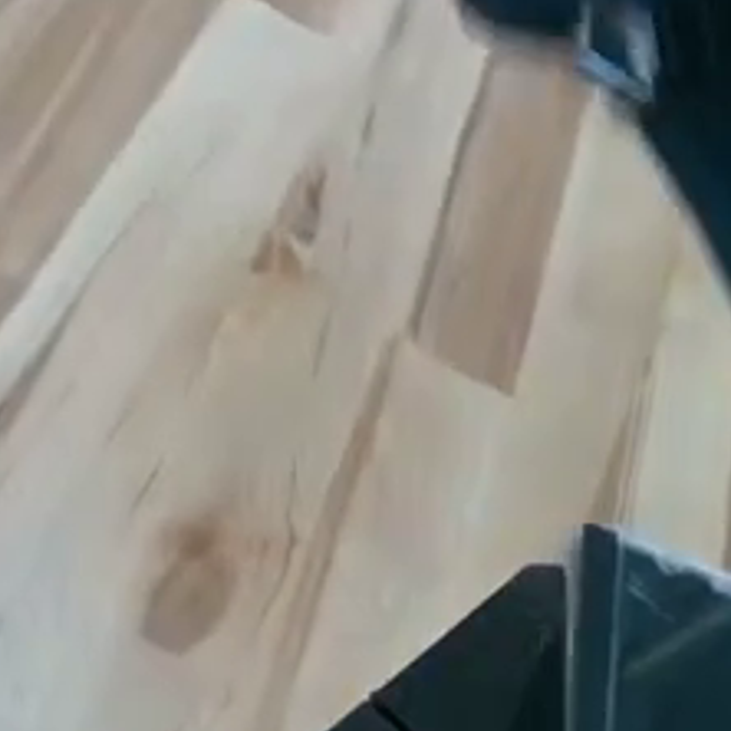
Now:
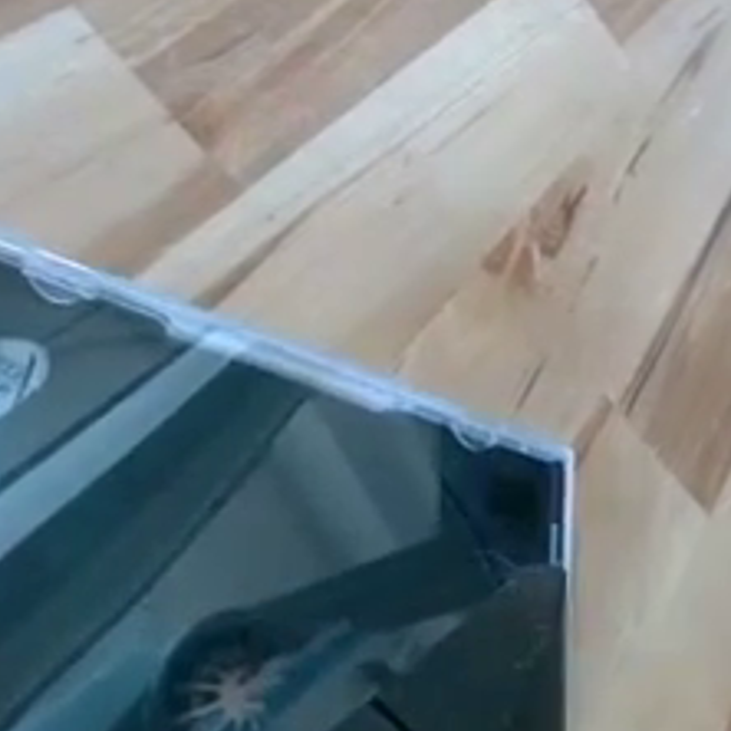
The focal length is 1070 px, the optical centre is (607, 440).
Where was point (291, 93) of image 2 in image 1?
[42, 193]
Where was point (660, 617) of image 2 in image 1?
[488, 489]
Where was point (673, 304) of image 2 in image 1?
[434, 238]
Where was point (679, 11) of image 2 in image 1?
out of view
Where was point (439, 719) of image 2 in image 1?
on the gripper
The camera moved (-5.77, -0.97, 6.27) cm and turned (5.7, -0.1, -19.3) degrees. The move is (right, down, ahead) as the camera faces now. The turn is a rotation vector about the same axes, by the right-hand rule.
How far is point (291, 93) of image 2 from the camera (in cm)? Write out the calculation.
Match in image 1: (42, 193)
Lens distortion: small
Without the rotation = (42, 193) rotated by (-5.7, 0.1, 19.3) degrees = (152, 135)
Disparity in x = 152 - 291 = -139 px
Pixels from centre = 152 - 607 = -455 px
Depth = (focal length * move right - pixels from centre * move ahead) / disparity = (1070 * (-5.77) - (-455) * 6.27) / (-139) = (-6173.9 - (-2852.85)) / (-139) = -3321.05 / (-139) = 23.9 cm
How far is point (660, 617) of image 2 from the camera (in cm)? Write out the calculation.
Match in image 1: (488, 489)
Lens distortion: small
Without the rotation = (488, 489) rotated by (-5.7, 0.1, 19.3) degrees = (462, 552)
Disparity in x = 462 - 660 = -198 px
Pixels from centre = 462 - 607 = -145 px
Depth = (focal length * move right - pixels from centre * move ahead) / disparity = (1070 * (-5.77) - (-145) * 6.27) / (-198) = (-6173.9 - (-909.15)) / (-198) = -5264.75 / (-198) = 26.6 cm
